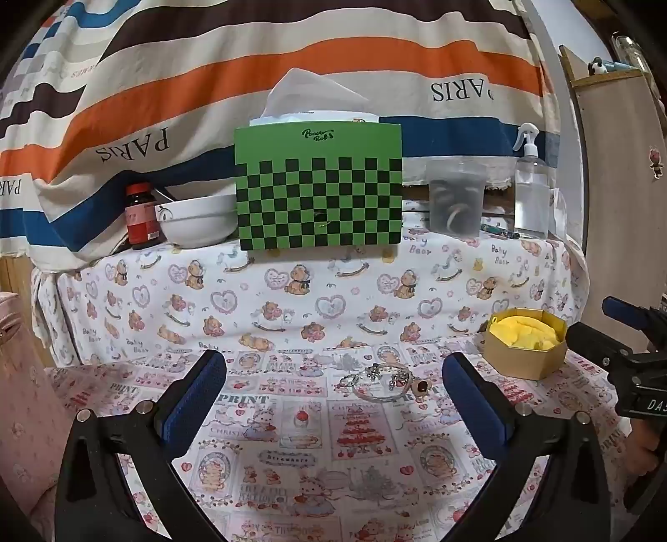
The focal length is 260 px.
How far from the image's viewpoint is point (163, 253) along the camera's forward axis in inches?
10.97

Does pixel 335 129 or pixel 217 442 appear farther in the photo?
pixel 335 129

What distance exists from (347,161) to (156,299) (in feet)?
0.97

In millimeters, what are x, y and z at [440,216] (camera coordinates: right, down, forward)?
(150, -86, 325)

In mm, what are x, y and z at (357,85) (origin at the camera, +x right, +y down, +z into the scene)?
(38, -281, 295)

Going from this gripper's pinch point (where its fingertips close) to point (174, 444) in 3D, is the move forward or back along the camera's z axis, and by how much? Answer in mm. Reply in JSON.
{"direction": "back", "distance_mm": 76}

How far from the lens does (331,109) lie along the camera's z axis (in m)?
0.27

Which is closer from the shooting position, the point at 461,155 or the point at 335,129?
the point at 335,129

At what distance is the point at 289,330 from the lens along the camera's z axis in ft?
1.03

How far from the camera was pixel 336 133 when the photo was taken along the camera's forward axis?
0.738 feet

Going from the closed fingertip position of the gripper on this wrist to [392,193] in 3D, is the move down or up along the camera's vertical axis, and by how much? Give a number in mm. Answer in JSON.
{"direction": "up", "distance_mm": 123}

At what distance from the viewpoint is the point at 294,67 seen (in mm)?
292

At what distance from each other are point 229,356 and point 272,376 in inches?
3.14

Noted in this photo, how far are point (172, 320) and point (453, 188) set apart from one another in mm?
419

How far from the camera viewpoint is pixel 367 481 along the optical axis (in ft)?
0.47

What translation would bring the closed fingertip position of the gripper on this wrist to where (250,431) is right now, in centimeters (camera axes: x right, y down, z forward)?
(-7.1, 9.8, 5.6)

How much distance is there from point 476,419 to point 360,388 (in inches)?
7.70

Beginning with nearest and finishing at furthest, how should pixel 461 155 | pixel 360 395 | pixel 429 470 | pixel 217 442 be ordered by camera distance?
pixel 429 470 < pixel 217 442 < pixel 360 395 < pixel 461 155

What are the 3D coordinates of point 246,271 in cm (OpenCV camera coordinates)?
(-9.9, -0.8, 28.7)

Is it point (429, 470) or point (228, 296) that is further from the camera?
point (228, 296)

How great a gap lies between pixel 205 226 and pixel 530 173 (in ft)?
1.68

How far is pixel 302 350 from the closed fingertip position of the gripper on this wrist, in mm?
202

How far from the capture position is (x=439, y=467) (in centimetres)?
14.4

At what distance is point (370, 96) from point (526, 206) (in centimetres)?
32.1

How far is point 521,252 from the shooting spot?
0.989 ft

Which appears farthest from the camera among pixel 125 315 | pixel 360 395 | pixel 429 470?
pixel 125 315

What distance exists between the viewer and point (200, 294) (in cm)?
29.2
